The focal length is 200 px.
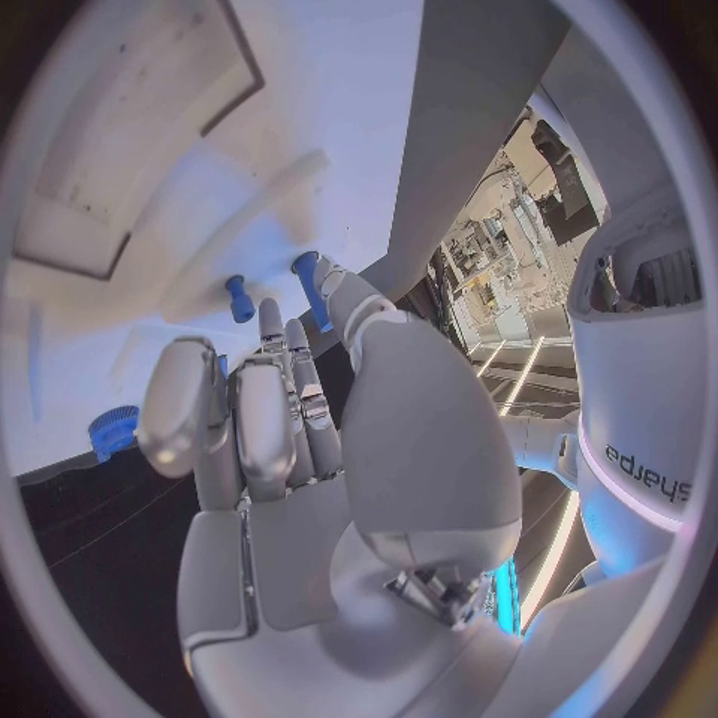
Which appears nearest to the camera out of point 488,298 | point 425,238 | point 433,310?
point 425,238

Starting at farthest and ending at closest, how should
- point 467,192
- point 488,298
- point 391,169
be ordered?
1. point 488,298
2. point 467,192
3. point 391,169

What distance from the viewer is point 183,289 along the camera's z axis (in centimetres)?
8.2

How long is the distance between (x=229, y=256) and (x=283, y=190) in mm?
38

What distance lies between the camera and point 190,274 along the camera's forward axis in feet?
0.26

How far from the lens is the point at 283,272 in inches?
5.23

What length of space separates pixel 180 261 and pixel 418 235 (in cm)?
25.8

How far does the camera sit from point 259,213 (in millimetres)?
79

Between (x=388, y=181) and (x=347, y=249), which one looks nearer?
(x=388, y=181)

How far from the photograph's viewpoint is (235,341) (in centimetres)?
17.6

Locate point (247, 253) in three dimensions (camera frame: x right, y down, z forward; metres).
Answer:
(-0.056, -0.045, 0.095)

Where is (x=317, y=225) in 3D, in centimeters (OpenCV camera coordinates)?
(-2.2, -6.7, 11.6)

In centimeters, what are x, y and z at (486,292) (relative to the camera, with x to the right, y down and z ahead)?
(217.0, -84.6, 274.9)

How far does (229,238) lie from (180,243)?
0.02 metres

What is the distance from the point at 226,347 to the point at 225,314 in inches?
2.25

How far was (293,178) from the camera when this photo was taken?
76 millimetres

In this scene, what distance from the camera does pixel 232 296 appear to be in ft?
0.33

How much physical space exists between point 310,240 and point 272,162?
0.06m

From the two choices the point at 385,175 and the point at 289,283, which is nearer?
the point at 385,175

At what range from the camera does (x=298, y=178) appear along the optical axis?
7.7 centimetres

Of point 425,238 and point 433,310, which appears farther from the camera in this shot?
point 433,310

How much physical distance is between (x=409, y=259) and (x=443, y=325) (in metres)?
0.41

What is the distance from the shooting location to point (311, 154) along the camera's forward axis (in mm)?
71
